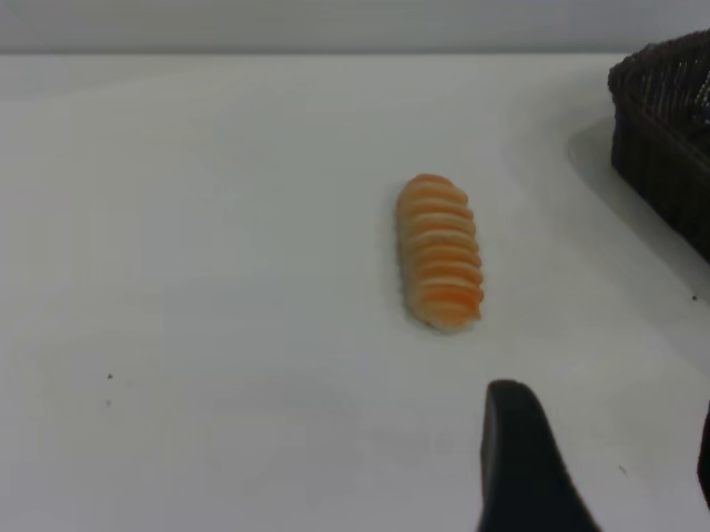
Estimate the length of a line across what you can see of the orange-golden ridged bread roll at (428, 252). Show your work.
True size: about 6.2 cm
Opposite edges: (401, 256), (477, 247)
Size in pixels = sqrt((477 - 401)^2 + (256 - 247)^2) = 77 px
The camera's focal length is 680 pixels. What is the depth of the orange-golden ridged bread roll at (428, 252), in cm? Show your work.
Depth = focal length * true size / size in pixels = 680 * 6.2 / 77 = 54.8 cm
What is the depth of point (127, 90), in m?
0.658
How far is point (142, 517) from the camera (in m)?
0.436
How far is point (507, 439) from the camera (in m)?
0.104
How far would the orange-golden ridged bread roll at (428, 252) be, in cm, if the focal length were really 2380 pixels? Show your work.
Depth = focal length * true size / size in pixels = 2380 * 6.2 / 77 = 191.6 cm
